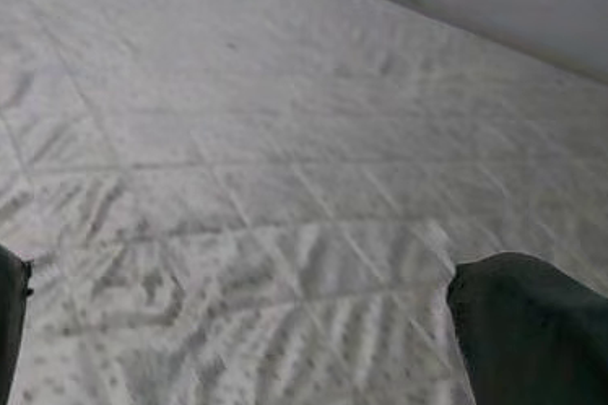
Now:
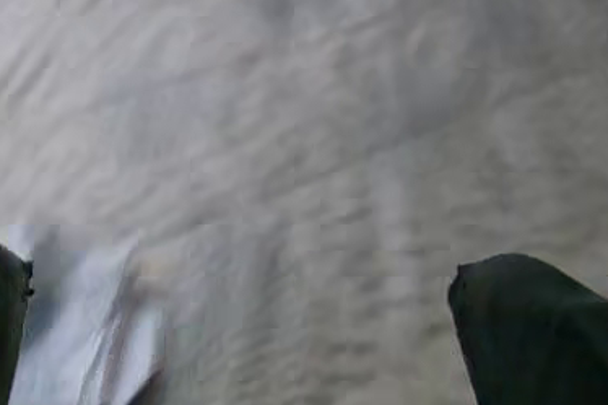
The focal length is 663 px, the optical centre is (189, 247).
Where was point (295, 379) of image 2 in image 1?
out of view
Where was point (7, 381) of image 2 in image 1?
on the gripper
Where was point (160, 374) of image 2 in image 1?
out of view
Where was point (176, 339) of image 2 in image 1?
out of view
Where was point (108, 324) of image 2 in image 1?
out of view
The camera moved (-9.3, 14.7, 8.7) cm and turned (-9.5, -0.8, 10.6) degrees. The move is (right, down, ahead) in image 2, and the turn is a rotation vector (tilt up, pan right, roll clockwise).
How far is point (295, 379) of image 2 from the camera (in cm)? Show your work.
Same point in image 1: out of view, so can't triangulate
Estimated depth ≈ 24.6 cm
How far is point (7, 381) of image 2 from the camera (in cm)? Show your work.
Same point in image 1: it moves with the camera, so can't triangulate
Estimated depth ≈ 9.4 cm
